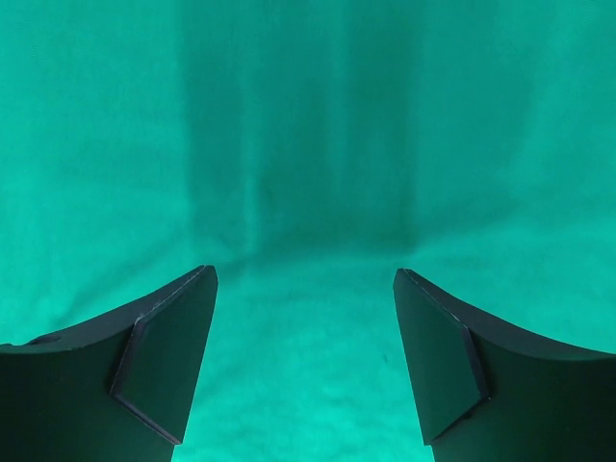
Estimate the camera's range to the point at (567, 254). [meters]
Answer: 0.163 m or so.
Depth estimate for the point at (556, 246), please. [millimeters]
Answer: Roughly 162 mm.
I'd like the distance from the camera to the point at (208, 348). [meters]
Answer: Maybe 0.200 m.
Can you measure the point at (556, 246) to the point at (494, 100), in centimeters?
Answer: I'd say 7.1 cm.
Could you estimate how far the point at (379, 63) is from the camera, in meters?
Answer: The depth is 0.138 m.
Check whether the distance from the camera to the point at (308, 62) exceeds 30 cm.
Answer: nope
